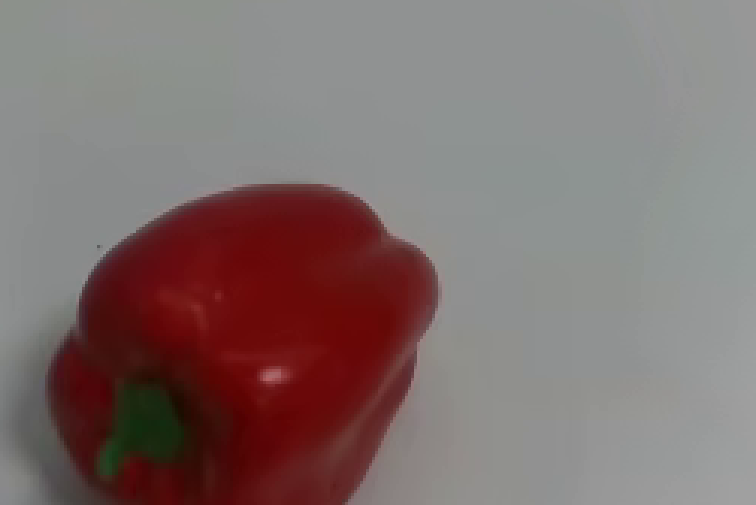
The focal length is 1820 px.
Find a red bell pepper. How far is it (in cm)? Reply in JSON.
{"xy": [243, 373], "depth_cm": 37.1}
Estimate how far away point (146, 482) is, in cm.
39.4
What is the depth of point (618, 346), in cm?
46.5
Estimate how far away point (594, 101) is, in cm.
52.3
